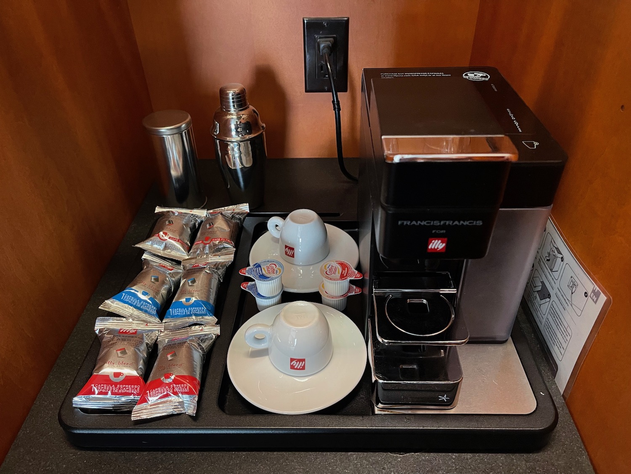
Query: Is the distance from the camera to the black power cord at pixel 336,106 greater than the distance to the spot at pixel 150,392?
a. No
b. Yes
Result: b. Yes
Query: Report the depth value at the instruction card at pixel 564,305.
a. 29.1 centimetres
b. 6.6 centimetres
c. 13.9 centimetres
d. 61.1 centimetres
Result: d. 61.1 centimetres
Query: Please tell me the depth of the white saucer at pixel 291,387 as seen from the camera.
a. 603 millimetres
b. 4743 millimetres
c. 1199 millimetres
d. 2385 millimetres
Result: a. 603 millimetres
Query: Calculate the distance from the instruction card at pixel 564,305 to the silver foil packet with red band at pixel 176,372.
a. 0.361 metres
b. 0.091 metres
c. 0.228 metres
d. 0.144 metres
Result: a. 0.361 metres
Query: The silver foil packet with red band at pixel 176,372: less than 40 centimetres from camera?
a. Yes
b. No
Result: b. No
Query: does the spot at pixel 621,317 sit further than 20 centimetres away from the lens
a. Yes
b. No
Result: a. Yes
